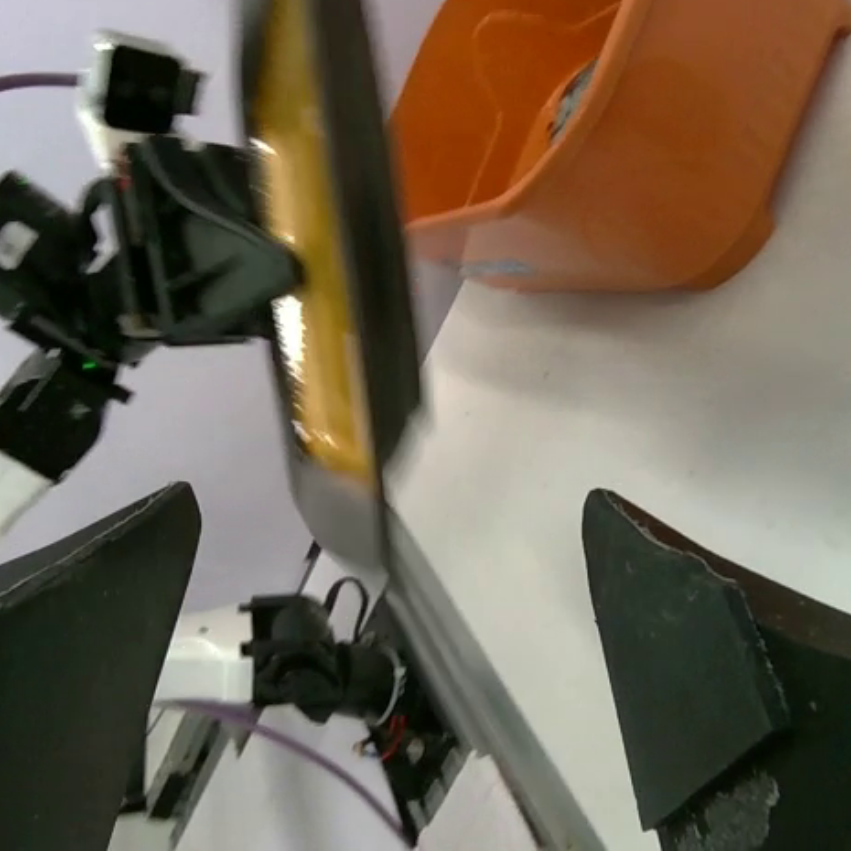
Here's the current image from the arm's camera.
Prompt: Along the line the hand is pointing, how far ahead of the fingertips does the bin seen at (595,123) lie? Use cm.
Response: approximately 26.9 cm

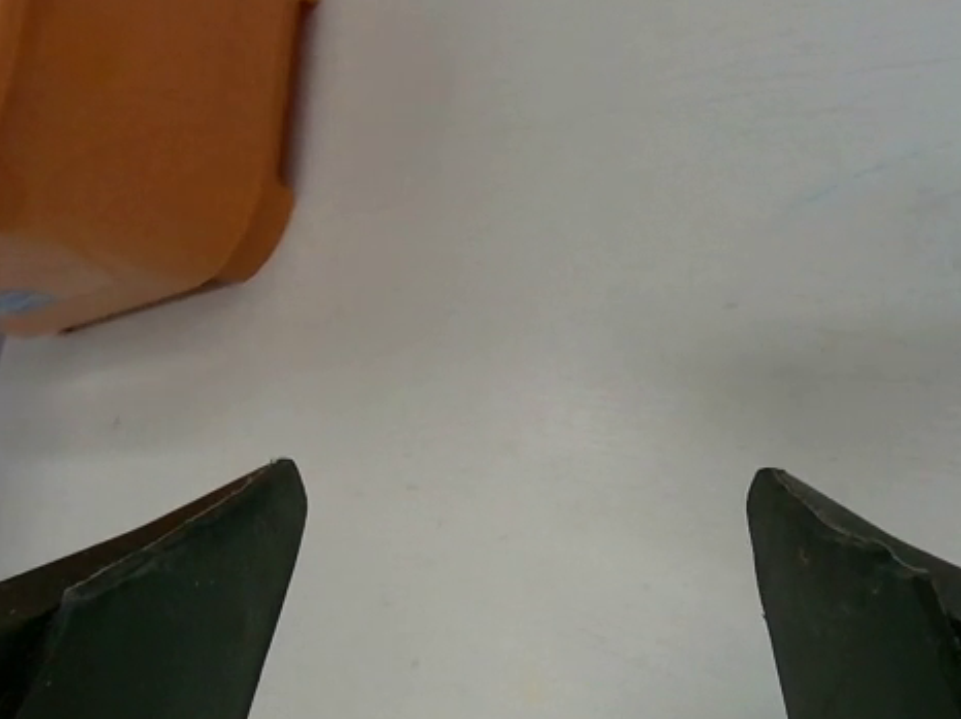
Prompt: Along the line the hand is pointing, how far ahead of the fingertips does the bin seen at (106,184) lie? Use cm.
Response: approximately 24.4 cm

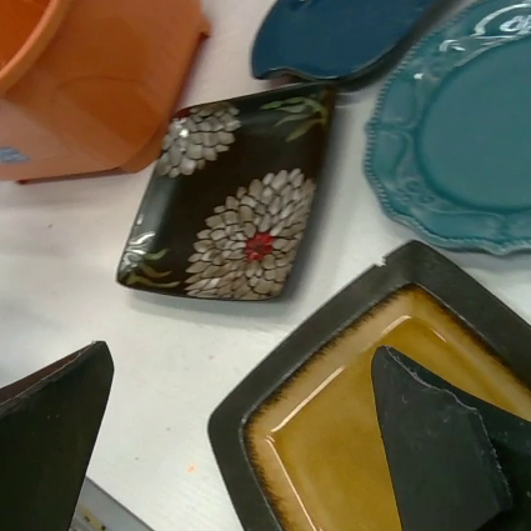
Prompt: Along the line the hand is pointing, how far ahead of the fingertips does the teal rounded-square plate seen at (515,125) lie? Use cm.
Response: approximately 20.5 cm

